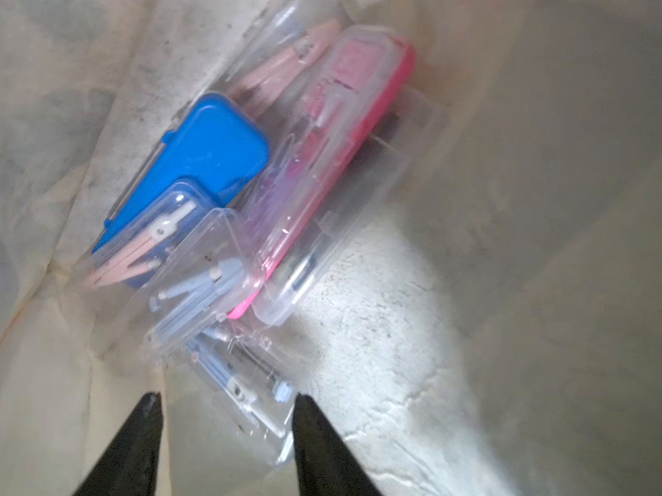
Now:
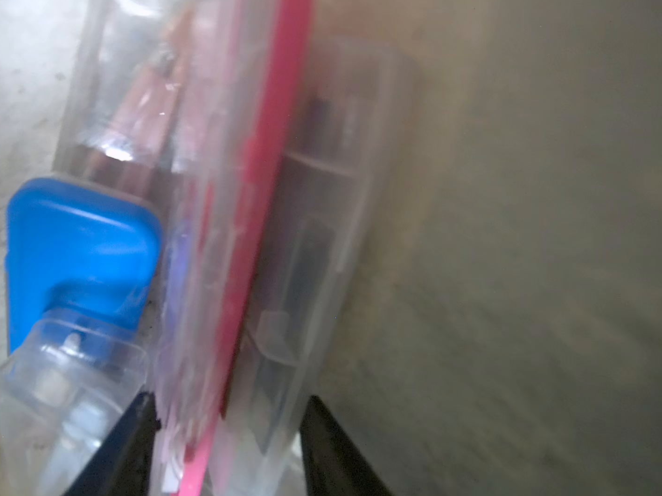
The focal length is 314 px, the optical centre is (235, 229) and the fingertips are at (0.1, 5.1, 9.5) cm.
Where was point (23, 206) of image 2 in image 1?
[203, 107]
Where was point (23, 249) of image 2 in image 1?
[189, 134]
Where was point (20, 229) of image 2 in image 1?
[195, 121]
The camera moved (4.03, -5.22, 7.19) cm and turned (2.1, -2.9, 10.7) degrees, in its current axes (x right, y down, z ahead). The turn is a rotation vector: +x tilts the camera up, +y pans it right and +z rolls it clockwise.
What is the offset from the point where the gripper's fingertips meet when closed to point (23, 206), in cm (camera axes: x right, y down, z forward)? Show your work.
Match in image 1: (203, 107)
Lens distortion: small
Without the rotation = (203, 107) rotated by (-2.1, 2.9, -10.7) degrees = (199, 127)
Parallax in x = 199 - 23 = 176 px
Pixels from centre = 199 - 235 = -36 px
Depth = (focal length * move right - pixels from centre * move ahead) / parallax = (314 * 4.03 - (-36) * 7.19) / 176 = (1265.42 - (-258.84)) / 176 = 1524.26 / 176 = 8.7 cm
Right of the camera = (x - centre x) * depth / focal length = (23 - 235) * 8.7 / 314 = -5.9 cm
Down from the camera = (y - centre y) * depth / focal length = (206 - 229) * 8.7 / 314 = -0.6 cm
From the fingertips = (right, down, depth) - fingertips = (-5.9, -0.6, 8.7) - (0.1, 5.1, 9.5) = (-6.0, -5.7, -0.8) cm
Between the fingers? no
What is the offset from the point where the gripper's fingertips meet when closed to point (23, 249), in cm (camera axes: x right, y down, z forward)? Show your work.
Match in image 1: (189, 134)
Lens distortion: small
Without the rotation = (189, 134) rotated by (-2.1, 2.9, -10.7) degrees = (190, 156)
Parallax in x = 190 - 23 = 167 px
Pixels from centre = 190 - 235 = -45 px
Depth = (focal length * move right - pixels from centre * move ahead) / parallax = (314 * 4.03 - (-45) * 7.19) / 167 = (1265.42 - (-323.55)) / 167 = 1588.97 / 167 = 9.5 cm
Right of the camera = (x - centre x) * depth / focal length = (23 - 235) * 9.5 / 314 = -6.4 cm
Down from the camera = (y - centre y) * depth / focal length = (249 - 229) * 9.5 / 314 = 0.6 cm
From the fingertips = (right, down, depth) - fingertips = (-6.4, 0.6, 9.5) - (0.1, 5.1, 9.5) = (-6.5, -4.5, 0.0) cm
Between the fingers? no
